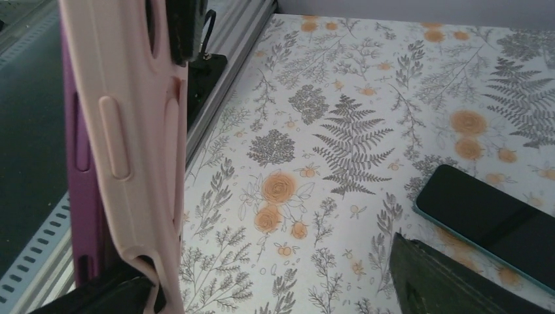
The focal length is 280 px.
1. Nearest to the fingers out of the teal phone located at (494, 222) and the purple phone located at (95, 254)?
The purple phone.
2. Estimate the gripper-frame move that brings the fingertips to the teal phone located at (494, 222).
20.9 cm right / 10.4 cm down / 15.8 cm forward.
